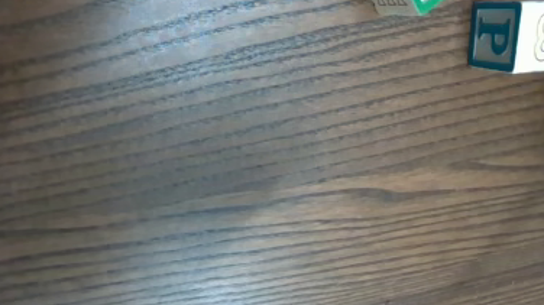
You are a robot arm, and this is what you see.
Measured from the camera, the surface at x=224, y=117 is 19 cm away.
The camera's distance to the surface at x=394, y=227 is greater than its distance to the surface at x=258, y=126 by 4 cm.
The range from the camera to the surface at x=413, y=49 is 21 cm.
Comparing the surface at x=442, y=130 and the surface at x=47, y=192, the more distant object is the surface at x=442, y=130.
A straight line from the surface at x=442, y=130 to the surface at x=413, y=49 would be 4 cm long.
